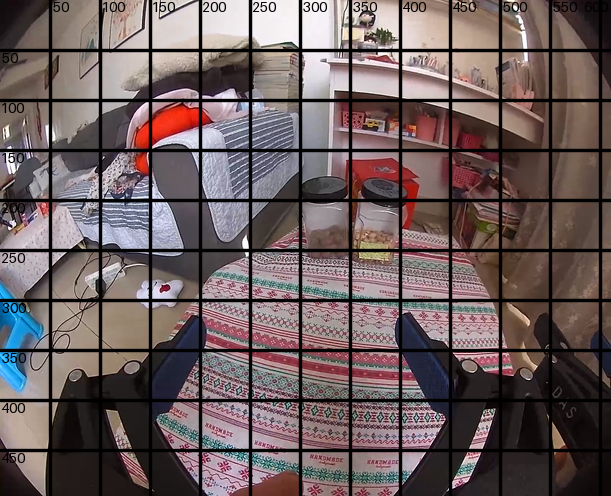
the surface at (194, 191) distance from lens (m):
0.55
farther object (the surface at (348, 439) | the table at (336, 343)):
table at (336, 343)
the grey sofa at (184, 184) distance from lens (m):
0.55
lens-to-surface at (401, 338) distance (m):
0.10
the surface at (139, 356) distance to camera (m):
0.58
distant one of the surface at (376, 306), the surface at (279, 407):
surface at (376, 306)
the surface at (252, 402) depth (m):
0.28
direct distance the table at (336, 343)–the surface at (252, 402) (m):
0.17
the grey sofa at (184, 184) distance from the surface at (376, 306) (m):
0.55
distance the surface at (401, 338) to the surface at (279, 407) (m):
0.26
